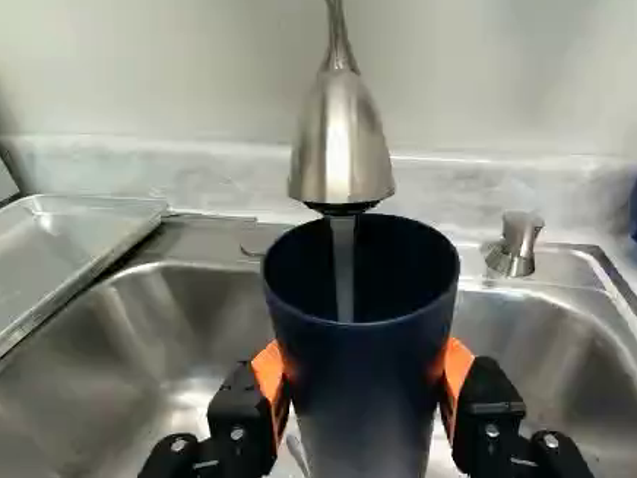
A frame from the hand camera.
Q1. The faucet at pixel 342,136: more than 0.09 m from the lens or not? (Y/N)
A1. Y

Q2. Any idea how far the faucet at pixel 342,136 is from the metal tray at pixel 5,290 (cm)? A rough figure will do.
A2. 43

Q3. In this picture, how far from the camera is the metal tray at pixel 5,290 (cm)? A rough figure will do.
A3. 40

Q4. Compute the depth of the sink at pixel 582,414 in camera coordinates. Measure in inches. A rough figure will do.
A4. 11

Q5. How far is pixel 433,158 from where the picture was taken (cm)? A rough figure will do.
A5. 43

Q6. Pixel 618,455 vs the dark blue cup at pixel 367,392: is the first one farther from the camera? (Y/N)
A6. Y

